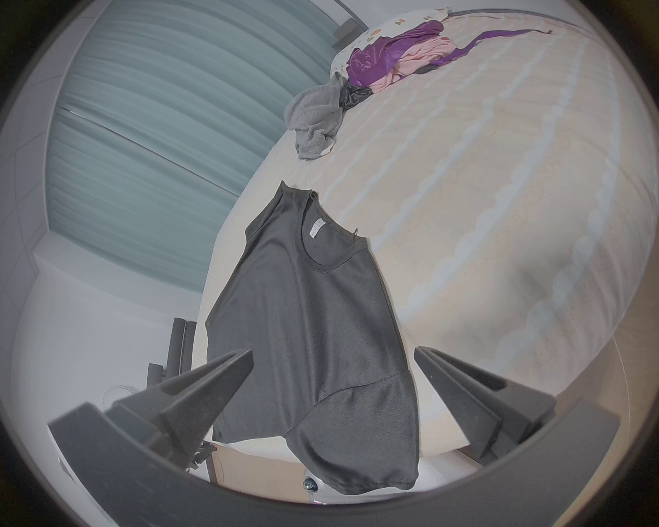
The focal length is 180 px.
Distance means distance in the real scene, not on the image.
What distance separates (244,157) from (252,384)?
5.314 feet

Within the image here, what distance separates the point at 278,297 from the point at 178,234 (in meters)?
2.049

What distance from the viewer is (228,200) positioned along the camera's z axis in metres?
1.509

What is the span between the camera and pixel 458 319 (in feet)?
0.364

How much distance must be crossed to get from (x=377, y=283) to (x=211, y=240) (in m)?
2.115

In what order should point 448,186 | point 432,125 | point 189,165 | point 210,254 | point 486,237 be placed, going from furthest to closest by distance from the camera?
point 210,254
point 189,165
point 432,125
point 448,186
point 486,237

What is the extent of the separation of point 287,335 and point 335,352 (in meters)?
0.091

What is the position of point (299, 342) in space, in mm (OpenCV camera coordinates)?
(-38, 100, 213)

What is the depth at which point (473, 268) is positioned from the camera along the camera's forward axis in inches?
4.48

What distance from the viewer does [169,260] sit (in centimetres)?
172.9

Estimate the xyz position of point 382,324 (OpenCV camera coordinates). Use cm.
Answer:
(4.7, 5.3, 14.7)

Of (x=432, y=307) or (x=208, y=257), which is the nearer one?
(x=432, y=307)

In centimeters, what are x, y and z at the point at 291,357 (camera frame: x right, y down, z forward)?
(-4.9, 12.2, 21.3)

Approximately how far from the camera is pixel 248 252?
46.5 centimetres

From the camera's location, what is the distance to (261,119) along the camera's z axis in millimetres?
1116

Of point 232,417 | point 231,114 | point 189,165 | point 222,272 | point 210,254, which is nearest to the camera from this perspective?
point 232,417

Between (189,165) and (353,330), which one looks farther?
(189,165)

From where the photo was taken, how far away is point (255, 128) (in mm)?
1150

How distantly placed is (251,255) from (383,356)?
0.418 meters

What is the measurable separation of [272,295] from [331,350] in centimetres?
16.7

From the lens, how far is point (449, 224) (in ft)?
0.454

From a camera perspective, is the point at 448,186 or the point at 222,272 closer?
the point at 448,186

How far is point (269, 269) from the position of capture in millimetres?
347
